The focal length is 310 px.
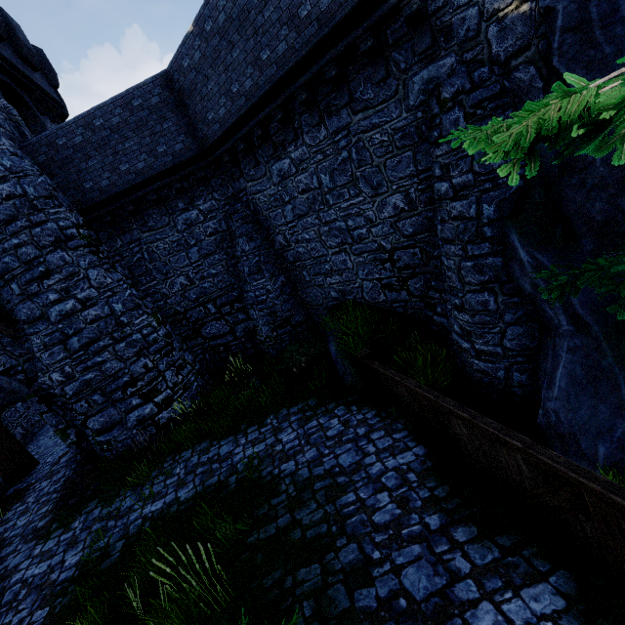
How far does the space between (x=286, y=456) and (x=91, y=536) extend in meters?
5.22

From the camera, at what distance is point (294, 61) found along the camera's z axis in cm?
727

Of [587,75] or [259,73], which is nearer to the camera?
[587,75]

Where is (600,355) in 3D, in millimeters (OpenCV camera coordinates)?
(4415, 667, 4797)

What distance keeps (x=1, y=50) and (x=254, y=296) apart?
13873 millimetres

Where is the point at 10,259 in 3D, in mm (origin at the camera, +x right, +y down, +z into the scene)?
(-8977, -1581, 9281)

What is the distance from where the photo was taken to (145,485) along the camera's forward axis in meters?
7.95

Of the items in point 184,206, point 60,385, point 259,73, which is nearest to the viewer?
point 259,73

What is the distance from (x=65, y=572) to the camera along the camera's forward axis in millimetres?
6906

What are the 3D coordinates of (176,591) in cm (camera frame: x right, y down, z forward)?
(-221, 452, 507)

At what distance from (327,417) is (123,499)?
5.96 meters

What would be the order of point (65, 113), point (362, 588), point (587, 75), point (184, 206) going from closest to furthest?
point (362, 588), point (587, 75), point (184, 206), point (65, 113)

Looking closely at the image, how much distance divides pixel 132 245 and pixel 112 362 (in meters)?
4.95

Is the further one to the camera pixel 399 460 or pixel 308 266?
pixel 308 266

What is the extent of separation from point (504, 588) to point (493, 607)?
0.26 metres

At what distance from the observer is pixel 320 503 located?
5.52 meters

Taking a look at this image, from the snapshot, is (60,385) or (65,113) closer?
(60,385)

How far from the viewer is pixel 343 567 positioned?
13.4 ft

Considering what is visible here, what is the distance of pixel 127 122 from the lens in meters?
10.6

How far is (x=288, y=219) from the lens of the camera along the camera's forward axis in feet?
35.5

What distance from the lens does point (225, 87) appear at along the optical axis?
355 inches

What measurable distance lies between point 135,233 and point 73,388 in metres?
6.04

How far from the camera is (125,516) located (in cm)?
780
